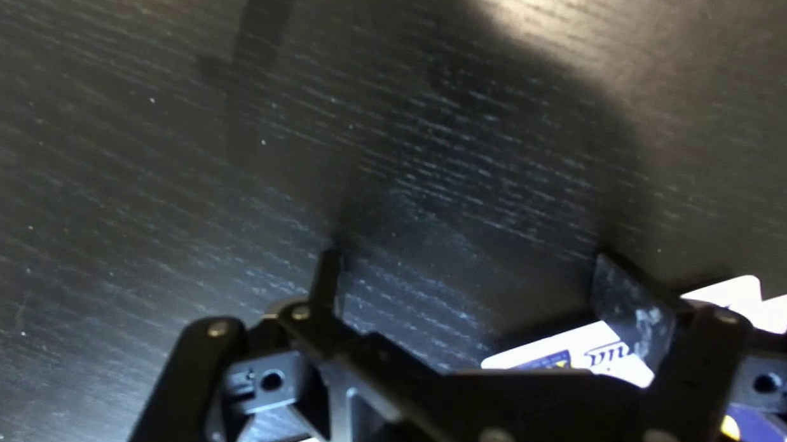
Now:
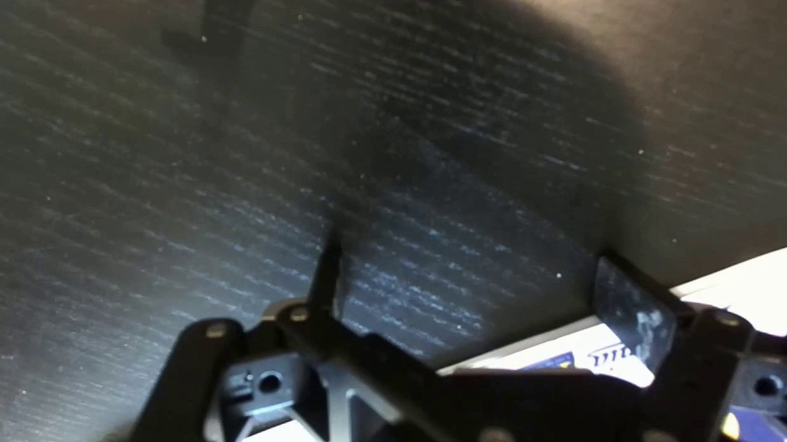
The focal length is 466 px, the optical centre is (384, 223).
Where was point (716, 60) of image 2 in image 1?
[729, 172]
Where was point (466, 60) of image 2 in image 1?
[499, 166]
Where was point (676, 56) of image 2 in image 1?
[692, 167]
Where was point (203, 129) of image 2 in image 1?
[257, 218]
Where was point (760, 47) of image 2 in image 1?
[770, 162]
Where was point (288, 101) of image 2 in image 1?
[335, 196]
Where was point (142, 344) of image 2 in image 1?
hidden
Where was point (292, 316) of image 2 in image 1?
on the gripper
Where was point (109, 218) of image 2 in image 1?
[165, 293]
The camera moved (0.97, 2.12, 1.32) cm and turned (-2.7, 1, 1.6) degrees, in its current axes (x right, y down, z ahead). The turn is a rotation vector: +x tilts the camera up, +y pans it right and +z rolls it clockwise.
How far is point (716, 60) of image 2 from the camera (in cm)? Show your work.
Match in image 1: (729, 172)
Lens distortion: small
With the camera's turn undone = (729, 172) rotated by (2.7, -1, -1.6) degrees = (717, 141)
Disparity in y = 141 - 60 = 81 px
Pixels from centre = 141 - 223 = -82 px
Depth = (focal length × move down - pixels from centre × move ahead) / disparity = (466 × 2.12 - (-82) × 1.32) / 81 = (987.92 - (-108.24)) / 81 = 1096.16 / 81 = 13.5 cm
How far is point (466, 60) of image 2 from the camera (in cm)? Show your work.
Match in image 1: (499, 166)
Lens distortion: small
With the camera's turn undone = (499, 166) rotated by (2.7, -1, -1.6) degrees = (489, 141)
Disparity in y = 141 - 60 = 81 px
Pixels from centre = 141 - 223 = -82 px
Depth = (focal length × move down - pixels from centre × move ahead) / disparity = (466 × 2.12 - (-82) × 1.32) / 81 = (987.92 - (-108.24)) / 81 = 1096.16 / 81 = 13.5 cm
